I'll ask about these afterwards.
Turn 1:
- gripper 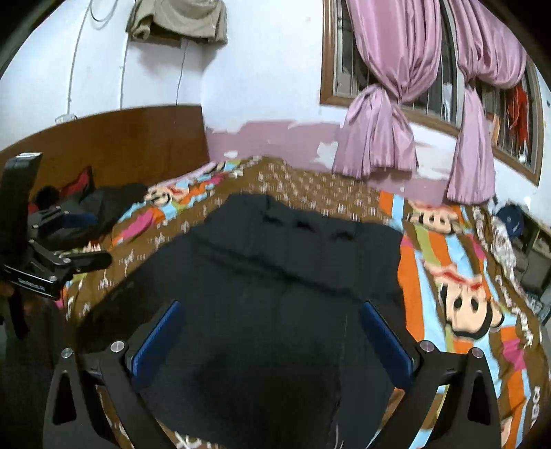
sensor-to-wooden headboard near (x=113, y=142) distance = 78.0 cm
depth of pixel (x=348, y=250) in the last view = 45.0 cm
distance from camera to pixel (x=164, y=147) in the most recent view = 110.6 cm
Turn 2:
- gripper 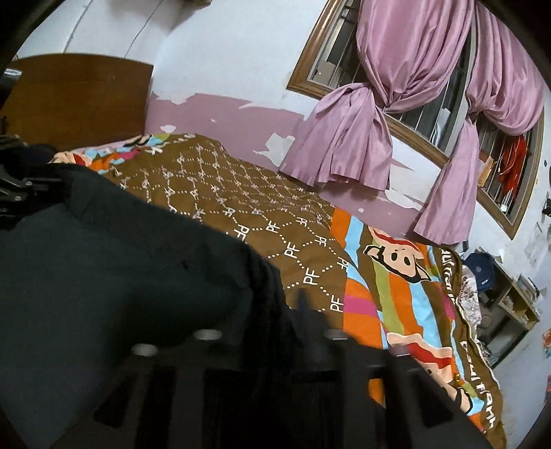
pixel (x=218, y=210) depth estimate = 46.4 cm
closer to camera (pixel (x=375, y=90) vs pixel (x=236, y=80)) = pixel (x=375, y=90)
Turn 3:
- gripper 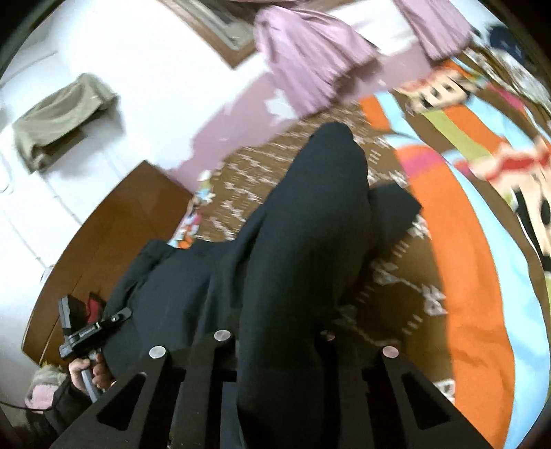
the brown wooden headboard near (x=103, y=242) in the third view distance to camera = 88.6 cm
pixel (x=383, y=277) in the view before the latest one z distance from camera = 60.8 cm
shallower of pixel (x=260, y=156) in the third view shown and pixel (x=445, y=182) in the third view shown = pixel (x=445, y=182) in the third view shown
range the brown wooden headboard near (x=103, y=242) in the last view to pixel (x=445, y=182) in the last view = 133.8 cm
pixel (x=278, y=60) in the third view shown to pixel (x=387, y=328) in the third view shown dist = 102.2 cm
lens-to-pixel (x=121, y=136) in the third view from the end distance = 80.8 cm
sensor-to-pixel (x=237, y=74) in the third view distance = 81.3 cm
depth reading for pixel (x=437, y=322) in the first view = 31.3 cm
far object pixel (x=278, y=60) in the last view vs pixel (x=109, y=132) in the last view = pixel (x=109, y=132) in the last view
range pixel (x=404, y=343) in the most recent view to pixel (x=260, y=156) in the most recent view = 84.2 cm
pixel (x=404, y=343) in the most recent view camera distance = 15.8 cm
